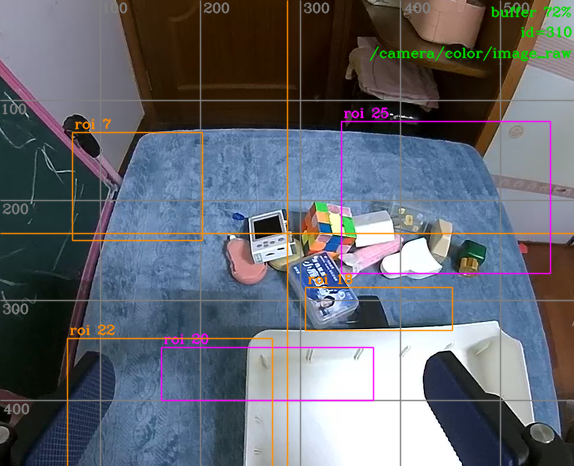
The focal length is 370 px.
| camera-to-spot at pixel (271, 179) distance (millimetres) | 569 |
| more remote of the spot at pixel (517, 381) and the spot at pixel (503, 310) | spot at pixel (503, 310) |
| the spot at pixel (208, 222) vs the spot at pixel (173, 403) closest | spot at pixel (173, 403) |
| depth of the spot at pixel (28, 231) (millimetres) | 494 |
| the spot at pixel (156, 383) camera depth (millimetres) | 387 |
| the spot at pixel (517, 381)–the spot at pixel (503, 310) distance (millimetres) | 141 |
